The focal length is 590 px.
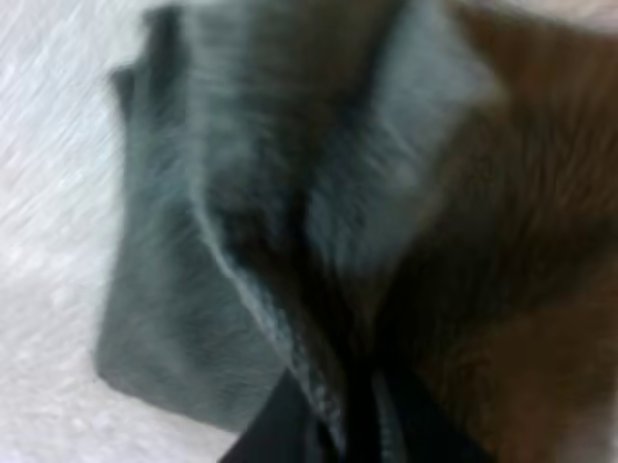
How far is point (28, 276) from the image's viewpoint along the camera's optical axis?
0.259 m

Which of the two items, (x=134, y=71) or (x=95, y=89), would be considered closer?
(x=134, y=71)

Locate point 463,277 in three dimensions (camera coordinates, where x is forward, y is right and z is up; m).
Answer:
(0.147, 0.037, -0.009)

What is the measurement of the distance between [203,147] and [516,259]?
0.291 ft

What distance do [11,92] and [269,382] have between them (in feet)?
0.575

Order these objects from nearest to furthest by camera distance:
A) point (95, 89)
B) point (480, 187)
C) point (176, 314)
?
point (480, 187), point (176, 314), point (95, 89)

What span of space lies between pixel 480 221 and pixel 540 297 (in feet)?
0.076

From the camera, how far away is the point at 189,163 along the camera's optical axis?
16.8 centimetres

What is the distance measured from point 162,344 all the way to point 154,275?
0.021 m

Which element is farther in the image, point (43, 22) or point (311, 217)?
point (43, 22)

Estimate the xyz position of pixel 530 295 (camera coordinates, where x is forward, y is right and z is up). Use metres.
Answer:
(0.144, 0.052, -0.013)

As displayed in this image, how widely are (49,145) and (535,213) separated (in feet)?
0.647

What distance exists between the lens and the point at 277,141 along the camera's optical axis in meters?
0.158

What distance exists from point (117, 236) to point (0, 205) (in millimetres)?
74

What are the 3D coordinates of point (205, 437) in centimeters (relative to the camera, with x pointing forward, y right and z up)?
(20.1, -3.8, -6.7)

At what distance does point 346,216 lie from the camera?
0.151 metres

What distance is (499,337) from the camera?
0.146 meters

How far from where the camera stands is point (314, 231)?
15.3 cm

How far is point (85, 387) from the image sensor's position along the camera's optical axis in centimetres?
25.6

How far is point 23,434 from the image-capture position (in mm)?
271

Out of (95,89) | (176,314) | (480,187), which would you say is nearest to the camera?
(480,187)

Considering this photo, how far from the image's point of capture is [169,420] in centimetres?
21.9

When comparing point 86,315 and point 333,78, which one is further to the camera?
point 86,315
